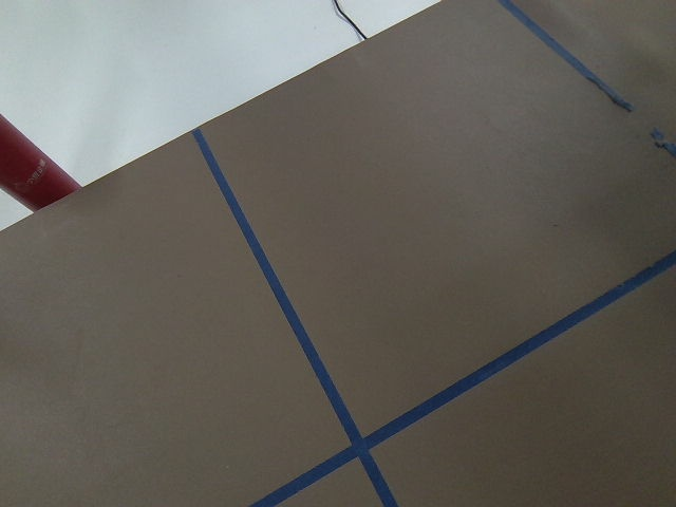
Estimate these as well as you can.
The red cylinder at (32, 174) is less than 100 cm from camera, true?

yes

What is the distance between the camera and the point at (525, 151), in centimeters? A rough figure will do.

50 cm

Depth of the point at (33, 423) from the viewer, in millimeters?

456 mm

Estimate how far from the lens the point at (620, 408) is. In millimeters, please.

390 mm

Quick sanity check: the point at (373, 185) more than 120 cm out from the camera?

no

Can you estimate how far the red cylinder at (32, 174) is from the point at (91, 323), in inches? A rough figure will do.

8 in

